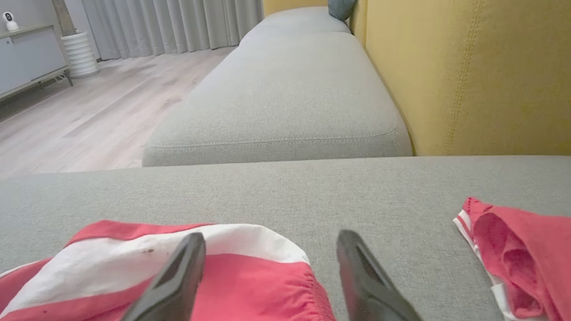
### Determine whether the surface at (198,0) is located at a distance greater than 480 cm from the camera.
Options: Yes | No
No

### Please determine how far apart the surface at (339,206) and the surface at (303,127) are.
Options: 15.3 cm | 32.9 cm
32.9 cm

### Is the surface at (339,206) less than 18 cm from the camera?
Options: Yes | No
No

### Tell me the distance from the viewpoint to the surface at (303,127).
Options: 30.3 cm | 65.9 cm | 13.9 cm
65.9 cm

